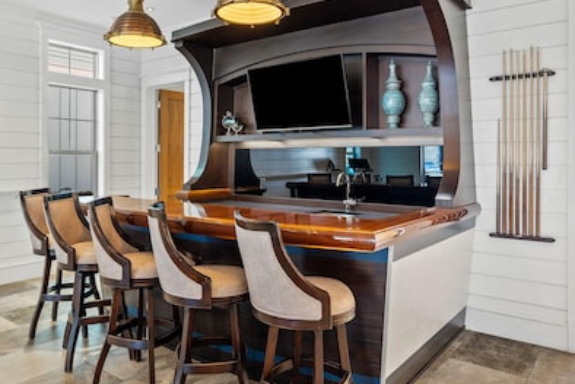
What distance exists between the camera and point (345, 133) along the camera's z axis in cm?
374

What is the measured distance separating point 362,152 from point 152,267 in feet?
6.60

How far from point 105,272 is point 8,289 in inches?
107

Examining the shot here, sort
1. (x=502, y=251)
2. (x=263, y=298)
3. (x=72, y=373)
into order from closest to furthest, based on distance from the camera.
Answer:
(x=263, y=298) < (x=72, y=373) < (x=502, y=251)

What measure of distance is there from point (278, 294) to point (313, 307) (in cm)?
16

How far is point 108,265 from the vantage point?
269 cm

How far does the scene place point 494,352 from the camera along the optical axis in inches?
132

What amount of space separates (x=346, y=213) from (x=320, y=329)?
4.72ft

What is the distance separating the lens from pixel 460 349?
339cm

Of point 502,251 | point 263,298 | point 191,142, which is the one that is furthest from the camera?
point 191,142

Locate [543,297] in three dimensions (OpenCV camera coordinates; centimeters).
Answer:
(178, 72, 348)

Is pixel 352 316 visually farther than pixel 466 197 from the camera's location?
No

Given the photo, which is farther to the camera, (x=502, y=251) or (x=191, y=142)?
(x=191, y=142)

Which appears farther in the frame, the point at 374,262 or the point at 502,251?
the point at 502,251

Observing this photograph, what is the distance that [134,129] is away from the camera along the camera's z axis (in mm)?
6113

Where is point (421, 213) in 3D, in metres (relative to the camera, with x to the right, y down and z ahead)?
(0.77, 0.12, 2.84)

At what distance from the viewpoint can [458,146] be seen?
129 inches

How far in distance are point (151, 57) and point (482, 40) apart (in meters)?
4.10

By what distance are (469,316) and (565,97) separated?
173 centimetres

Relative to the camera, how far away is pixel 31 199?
3.67 meters

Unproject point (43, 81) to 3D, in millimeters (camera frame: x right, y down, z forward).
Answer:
(-2710, -1230, 5088)

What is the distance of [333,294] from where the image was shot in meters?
2.18

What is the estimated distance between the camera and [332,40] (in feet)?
12.7
